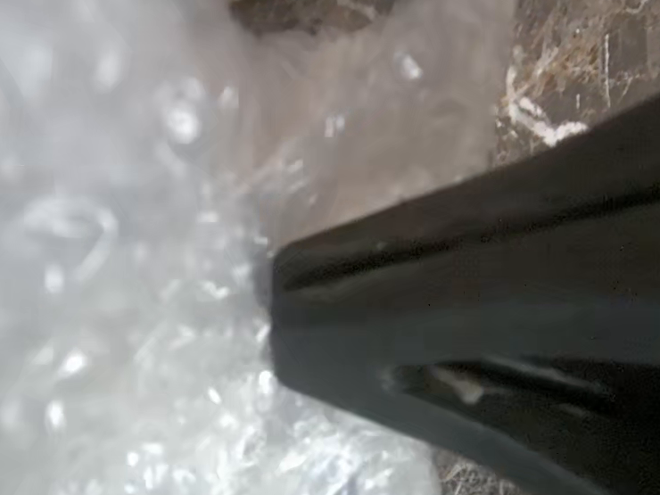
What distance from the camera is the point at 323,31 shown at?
172 millimetres

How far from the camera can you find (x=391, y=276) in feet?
0.252

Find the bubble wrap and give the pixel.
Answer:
(17, 350)

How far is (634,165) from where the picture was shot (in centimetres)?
7.2

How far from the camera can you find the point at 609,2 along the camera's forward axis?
0.946 feet

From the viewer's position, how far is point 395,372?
83 millimetres

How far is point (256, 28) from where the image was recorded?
15.6 centimetres

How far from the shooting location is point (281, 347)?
8.5cm
